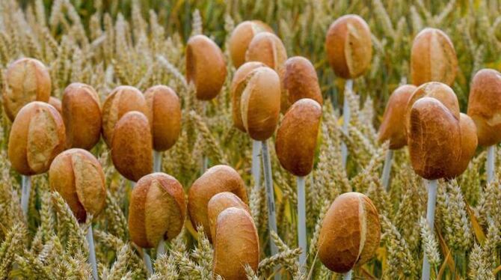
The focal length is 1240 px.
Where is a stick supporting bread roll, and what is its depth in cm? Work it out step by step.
Position in the image: (269, 194)
Opposite edges: (265, 140), (274, 254)
Span in the image = √((274 - 265)² + (254 - 140)²) = 114 px
Real span ≈ 16.7 cm
Distance from the camera = focal length · real span / span in the image = 1240 · 16.7 / 114 = 181.6 cm
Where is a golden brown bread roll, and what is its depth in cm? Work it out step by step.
Position in the image: (434, 139)
Opposite edges: (428, 97), (437, 178)
Span in the image = √((437 - 428)² + (178 - 97)²) = 81 px
Real span ≈ 10.4 cm
Distance from the camera = focal length · real span / span in the image = 1240 · 10.4 / 81 = 159.2 cm
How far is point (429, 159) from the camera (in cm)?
160.0
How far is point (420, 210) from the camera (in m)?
1.823
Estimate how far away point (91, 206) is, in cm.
170.3
